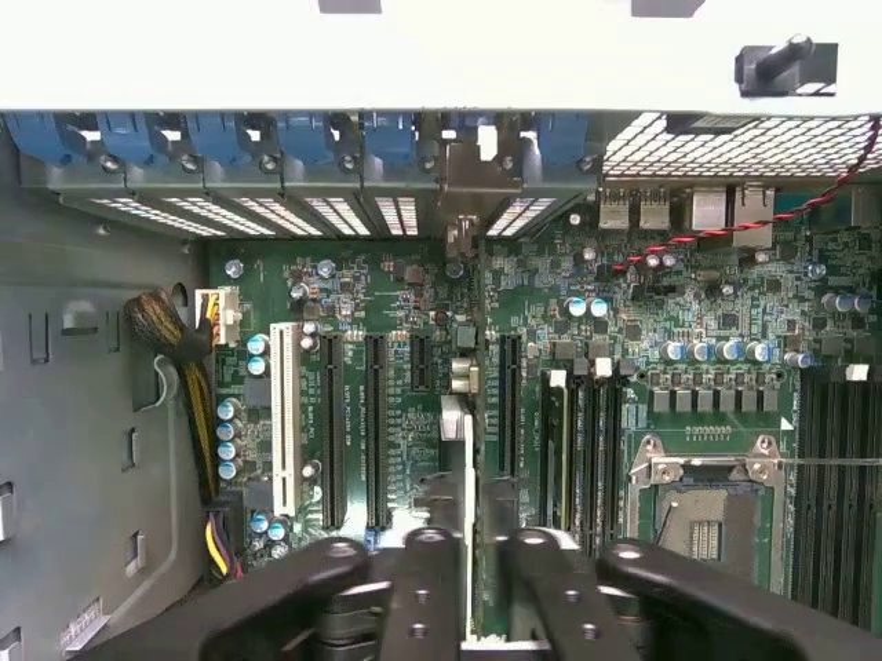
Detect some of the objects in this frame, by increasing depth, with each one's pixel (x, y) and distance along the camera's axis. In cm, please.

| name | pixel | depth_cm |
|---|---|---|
| black yellow cable bundle | [153, 318] | 17.9 |
| black yellow cable bundle | [228, 566] | 21.3 |
| green motherboard | [709, 402] | 24.8 |

